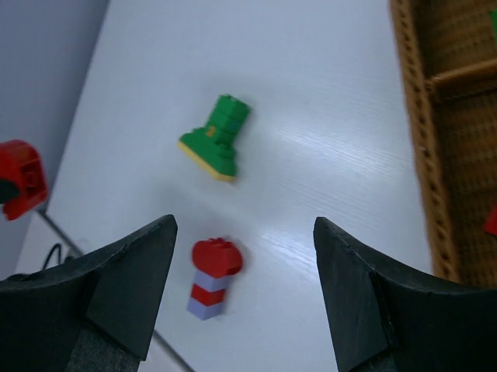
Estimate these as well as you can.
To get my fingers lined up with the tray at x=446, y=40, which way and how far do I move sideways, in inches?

Best guess: 7.3 in right.

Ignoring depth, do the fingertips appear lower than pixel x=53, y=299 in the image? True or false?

False.

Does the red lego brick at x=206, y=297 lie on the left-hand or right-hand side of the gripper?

Left, as far as I can tell.

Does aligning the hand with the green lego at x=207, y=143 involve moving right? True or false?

False

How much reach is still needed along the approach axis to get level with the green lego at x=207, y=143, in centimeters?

It's 22.0 cm.

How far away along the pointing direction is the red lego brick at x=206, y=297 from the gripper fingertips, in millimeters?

Estimated 54 mm.

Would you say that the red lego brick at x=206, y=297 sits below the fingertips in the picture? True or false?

True.

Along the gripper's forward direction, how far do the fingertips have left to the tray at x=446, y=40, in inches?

8.2 in or so.

